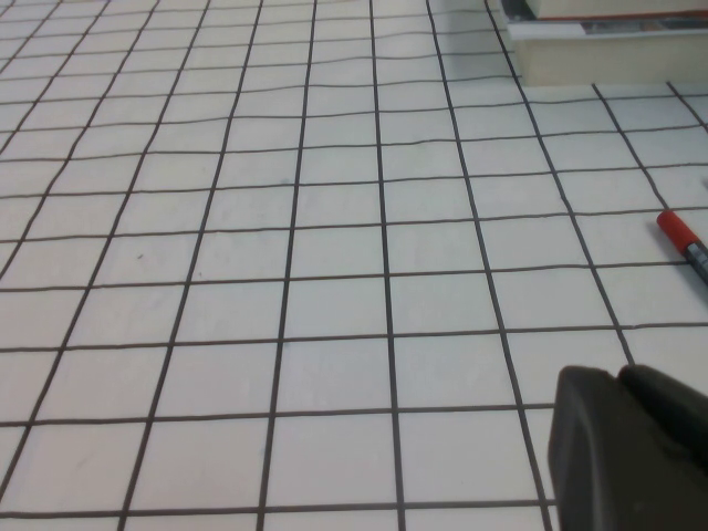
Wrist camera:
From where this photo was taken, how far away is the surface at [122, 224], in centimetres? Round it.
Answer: ~41 cm
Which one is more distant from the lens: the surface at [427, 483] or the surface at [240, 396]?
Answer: the surface at [240, 396]
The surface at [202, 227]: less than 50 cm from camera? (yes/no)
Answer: yes
